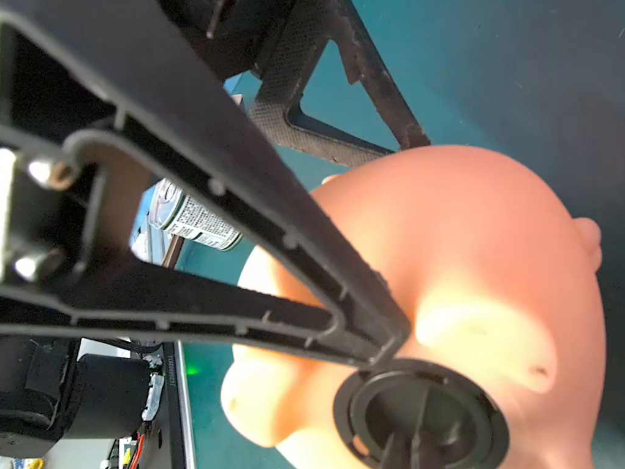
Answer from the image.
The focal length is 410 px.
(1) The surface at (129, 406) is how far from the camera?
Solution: 39.4 cm
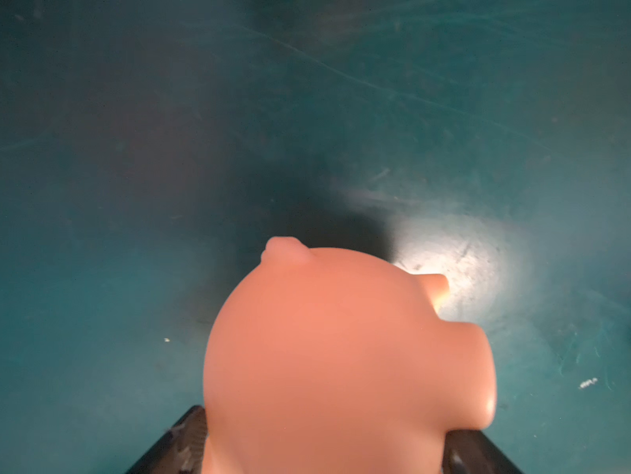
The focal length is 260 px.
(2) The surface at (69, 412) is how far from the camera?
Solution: 18.8 cm
